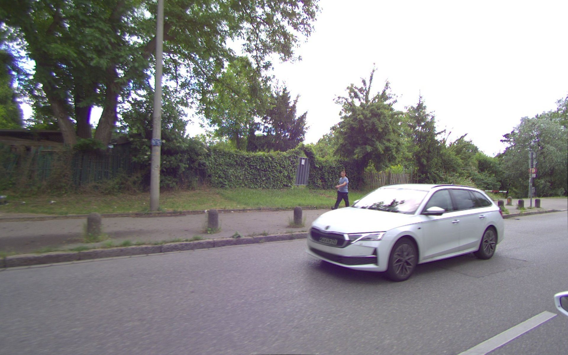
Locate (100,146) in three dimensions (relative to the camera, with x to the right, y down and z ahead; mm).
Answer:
(-6802, -1163, 10687)

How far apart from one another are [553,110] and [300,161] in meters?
60.8

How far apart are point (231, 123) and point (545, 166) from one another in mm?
42245

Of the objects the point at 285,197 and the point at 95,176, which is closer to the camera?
the point at 95,176

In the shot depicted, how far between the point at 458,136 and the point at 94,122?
3613cm

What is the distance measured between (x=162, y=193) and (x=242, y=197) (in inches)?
133

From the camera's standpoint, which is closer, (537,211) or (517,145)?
(537,211)

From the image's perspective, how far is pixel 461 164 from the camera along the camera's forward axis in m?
34.5

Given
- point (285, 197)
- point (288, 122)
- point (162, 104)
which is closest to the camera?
point (162, 104)

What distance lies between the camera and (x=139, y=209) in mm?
9450

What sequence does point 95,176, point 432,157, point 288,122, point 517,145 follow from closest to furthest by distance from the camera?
1. point 95,176
2. point 432,157
3. point 288,122
4. point 517,145

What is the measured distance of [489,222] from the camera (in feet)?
19.4

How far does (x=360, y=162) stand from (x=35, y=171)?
18.1 m

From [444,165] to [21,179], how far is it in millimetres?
30983

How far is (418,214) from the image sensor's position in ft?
16.8

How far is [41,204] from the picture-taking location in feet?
30.8

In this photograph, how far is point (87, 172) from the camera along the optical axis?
10927mm

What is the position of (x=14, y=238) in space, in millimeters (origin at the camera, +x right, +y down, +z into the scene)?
(-5545, 1160, 5949)

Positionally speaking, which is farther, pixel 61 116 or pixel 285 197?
pixel 285 197

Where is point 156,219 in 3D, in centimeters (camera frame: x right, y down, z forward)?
(-381, 112, 857)

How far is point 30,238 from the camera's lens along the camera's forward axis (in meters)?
5.98

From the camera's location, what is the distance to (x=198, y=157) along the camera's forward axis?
13.7 meters

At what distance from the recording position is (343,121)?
67.1 feet
